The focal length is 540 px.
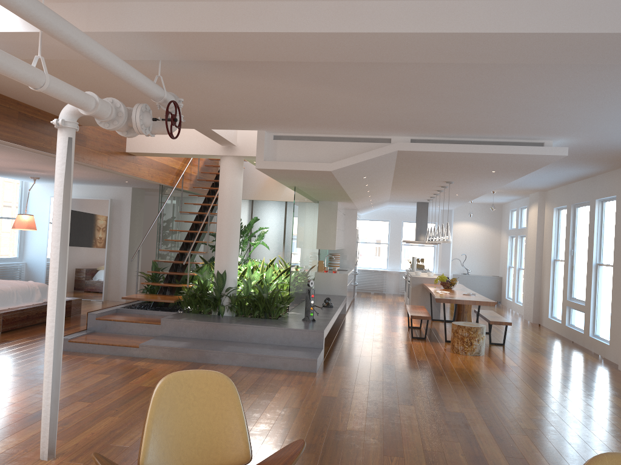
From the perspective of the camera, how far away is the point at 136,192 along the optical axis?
11227 mm

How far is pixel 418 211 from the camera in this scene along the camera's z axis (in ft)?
43.0

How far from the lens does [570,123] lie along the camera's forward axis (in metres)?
5.09

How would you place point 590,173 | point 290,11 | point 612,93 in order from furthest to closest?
point 590,173, point 612,93, point 290,11

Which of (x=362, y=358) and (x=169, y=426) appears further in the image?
(x=362, y=358)

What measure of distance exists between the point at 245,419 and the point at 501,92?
3.10m

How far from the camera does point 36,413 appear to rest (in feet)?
13.9

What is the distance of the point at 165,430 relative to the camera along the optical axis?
2.71 m

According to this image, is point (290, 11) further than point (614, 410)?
No

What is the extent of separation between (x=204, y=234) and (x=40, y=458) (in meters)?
6.08

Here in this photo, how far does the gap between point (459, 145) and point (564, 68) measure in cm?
236

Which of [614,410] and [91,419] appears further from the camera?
[614,410]

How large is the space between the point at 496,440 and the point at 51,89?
154 inches

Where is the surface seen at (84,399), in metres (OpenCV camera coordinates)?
(-1.94, 1.44, 4.62)

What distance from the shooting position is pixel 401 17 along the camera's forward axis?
9.51ft

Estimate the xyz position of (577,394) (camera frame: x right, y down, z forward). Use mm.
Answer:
(2808, 1705, 5654)

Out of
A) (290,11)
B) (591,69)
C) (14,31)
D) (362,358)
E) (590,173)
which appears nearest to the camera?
(290,11)

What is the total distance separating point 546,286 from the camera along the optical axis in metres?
10.6

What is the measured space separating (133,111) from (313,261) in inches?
286

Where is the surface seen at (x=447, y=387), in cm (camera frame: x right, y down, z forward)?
(143, 163, 564)

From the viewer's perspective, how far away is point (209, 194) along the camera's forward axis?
10.1 meters

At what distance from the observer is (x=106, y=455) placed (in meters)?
3.51

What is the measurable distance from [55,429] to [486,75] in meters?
3.76
